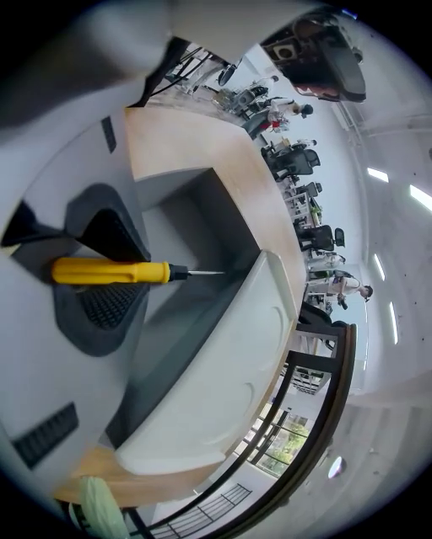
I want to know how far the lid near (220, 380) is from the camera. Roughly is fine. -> Roughly 9 cm.
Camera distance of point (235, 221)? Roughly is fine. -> Roughly 15 cm.
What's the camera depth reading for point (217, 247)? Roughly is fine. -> Roughly 18 cm.
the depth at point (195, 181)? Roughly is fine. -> Roughly 13 cm.
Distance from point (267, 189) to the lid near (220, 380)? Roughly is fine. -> Roughly 51 cm.
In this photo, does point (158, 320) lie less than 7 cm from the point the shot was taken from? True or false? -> False.
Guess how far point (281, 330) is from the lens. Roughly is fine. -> Roughly 16 cm.
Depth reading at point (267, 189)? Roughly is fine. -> Roughly 38 cm.
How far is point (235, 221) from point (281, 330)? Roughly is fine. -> Roughly 17 cm.
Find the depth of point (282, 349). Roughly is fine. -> Roughly 16 cm.
